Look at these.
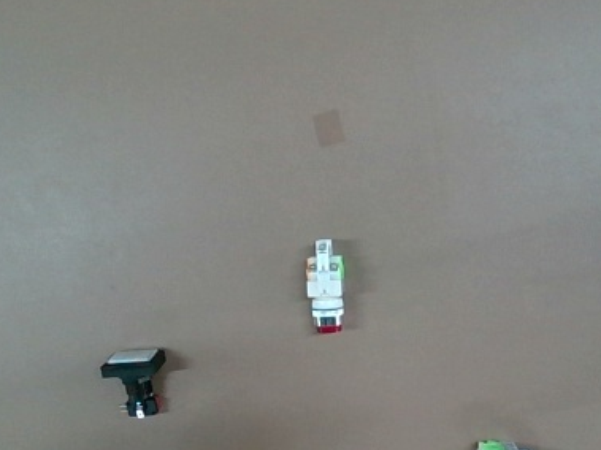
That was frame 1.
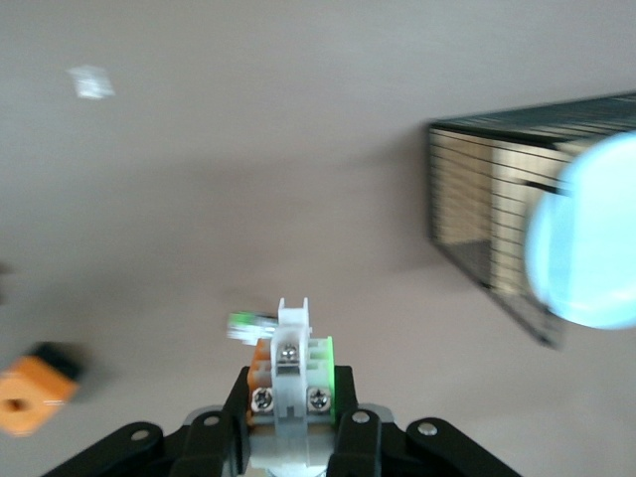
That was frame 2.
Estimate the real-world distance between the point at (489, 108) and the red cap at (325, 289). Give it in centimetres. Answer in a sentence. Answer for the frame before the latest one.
The distance from the point at (489, 108) to the red cap at (325, 289) is 21.5 centimetres.
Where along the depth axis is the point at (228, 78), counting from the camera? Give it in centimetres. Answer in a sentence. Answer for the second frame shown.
As far as I can tell, the point at (228, 78) is 42.5 centimetres from the camera.
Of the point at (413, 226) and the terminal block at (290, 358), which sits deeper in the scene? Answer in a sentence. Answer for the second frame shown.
Of the point at (413, 226) and the terminal block at (290, 358), the camera is farther from the point at (413, 226).
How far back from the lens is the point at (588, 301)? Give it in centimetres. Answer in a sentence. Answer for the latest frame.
The point at (588, 301) appears at a camera distance of 36.5 centimetres.
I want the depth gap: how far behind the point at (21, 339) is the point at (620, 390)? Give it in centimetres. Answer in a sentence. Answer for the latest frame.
Seen from the camera, the point at (620, 390) lies further off than the point at (21, 339) by about 12.9 centimetres.
